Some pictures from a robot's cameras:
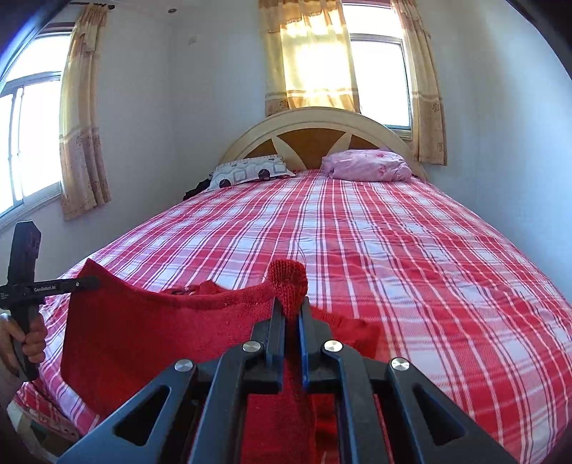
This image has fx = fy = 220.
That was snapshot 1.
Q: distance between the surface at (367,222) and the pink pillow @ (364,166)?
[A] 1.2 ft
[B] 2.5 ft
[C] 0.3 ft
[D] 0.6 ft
B

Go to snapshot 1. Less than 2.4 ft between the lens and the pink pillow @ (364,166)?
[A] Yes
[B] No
B

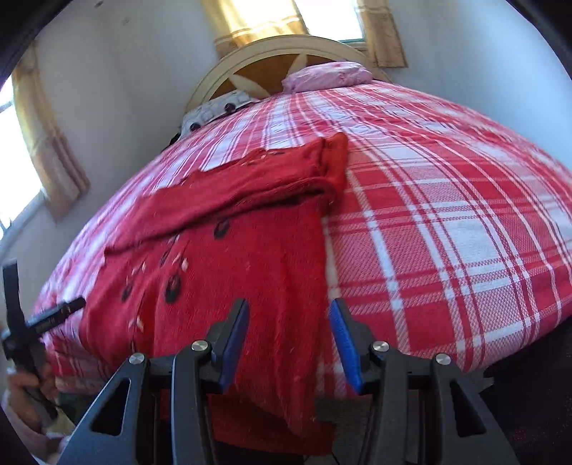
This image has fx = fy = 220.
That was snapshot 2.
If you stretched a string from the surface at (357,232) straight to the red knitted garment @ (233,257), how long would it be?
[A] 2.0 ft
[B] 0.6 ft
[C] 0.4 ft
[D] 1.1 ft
C

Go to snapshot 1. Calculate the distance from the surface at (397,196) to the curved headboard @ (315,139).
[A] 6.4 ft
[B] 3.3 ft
B

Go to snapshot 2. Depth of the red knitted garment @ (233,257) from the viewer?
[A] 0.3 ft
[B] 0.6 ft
B

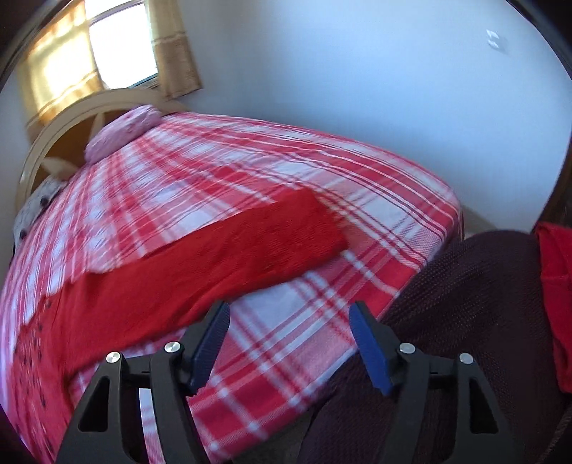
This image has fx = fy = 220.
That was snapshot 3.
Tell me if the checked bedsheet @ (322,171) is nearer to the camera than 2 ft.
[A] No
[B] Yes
B

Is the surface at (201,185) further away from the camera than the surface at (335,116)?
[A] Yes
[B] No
B

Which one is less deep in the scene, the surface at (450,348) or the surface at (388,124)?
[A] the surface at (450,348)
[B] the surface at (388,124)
A

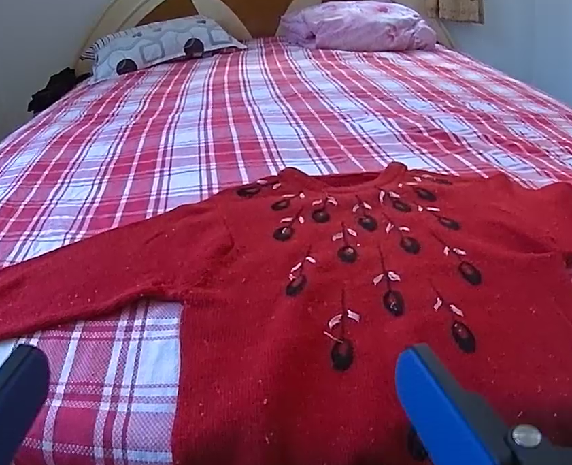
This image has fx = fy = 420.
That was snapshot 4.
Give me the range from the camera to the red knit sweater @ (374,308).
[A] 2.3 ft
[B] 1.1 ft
B

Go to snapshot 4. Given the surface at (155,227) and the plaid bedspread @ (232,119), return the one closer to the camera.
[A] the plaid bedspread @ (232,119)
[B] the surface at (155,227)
B

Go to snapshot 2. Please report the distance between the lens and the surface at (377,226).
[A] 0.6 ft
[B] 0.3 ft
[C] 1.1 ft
A

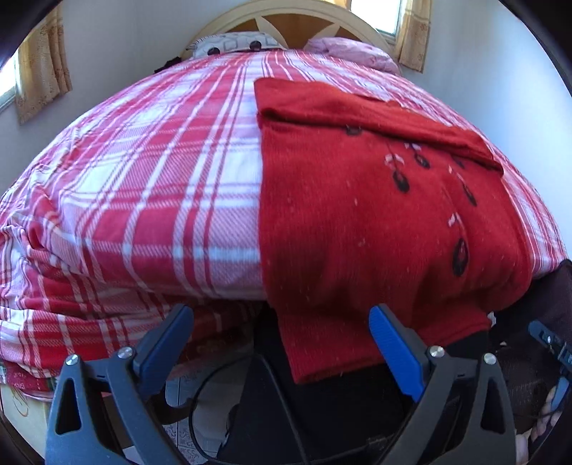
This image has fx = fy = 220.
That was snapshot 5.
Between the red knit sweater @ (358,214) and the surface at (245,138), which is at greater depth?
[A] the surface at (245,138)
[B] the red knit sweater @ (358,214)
A

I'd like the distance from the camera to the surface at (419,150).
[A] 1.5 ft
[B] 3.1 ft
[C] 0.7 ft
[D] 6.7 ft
C

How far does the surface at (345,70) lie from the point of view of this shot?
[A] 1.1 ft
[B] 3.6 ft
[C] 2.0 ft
C

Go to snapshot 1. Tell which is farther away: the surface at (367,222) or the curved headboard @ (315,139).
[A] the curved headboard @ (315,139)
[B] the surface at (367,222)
A

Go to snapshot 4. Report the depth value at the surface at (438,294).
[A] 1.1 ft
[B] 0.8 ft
A

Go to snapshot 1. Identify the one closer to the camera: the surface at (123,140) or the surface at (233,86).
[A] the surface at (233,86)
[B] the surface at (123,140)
B

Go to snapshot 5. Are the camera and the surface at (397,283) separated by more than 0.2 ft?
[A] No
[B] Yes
B

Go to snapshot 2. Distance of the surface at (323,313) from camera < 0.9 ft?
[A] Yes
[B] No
A

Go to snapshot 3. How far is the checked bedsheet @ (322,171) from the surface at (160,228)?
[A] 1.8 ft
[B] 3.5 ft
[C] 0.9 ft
C

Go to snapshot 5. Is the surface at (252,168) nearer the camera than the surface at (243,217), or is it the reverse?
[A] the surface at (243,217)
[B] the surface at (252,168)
A

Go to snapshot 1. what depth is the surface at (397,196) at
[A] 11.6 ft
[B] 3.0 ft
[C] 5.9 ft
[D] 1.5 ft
B

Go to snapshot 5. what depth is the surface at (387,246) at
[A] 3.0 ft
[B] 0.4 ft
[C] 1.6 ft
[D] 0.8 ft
B

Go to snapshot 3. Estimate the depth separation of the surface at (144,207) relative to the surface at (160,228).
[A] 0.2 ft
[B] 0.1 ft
A

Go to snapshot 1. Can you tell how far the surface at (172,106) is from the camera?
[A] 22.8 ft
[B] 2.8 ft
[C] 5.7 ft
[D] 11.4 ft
C

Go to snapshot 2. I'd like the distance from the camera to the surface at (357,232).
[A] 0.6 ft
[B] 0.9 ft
A

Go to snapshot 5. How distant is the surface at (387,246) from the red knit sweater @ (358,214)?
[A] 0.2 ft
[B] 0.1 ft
B

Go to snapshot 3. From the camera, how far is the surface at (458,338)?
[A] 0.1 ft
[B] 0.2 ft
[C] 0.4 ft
C

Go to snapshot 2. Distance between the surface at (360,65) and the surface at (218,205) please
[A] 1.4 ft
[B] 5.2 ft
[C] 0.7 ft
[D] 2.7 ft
B

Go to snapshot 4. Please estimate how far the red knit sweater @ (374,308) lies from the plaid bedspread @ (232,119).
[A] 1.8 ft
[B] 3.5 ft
A

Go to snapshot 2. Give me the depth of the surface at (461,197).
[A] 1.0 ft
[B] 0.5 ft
B

